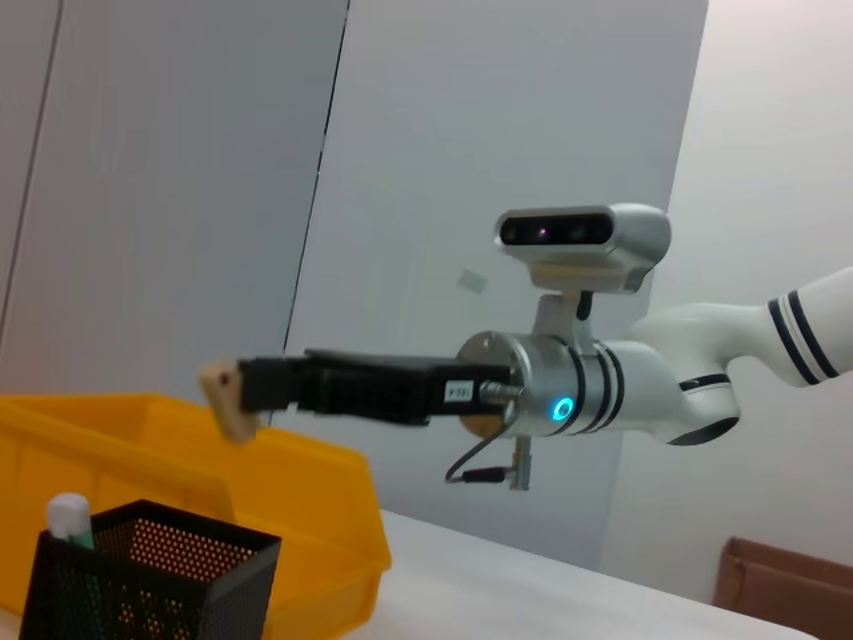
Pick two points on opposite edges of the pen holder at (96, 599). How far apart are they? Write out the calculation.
Actual size ~ 9.5 cm
Opposite edges: (32, 570), (275, 570)
Size in pixels = 275 - 32 = 243 px
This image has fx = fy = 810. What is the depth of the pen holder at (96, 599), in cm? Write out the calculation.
Depth = focal length * actual size / size in pixels = 810 * 9.5 / 243 = 31.7 cm
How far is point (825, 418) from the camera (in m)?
2.67
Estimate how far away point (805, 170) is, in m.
2.54
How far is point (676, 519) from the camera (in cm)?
272.0
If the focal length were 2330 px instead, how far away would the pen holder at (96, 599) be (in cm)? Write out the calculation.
Depth = focal length * actual size / size in pixels = 2330 * 9.5 / 243 = 91.1 cm
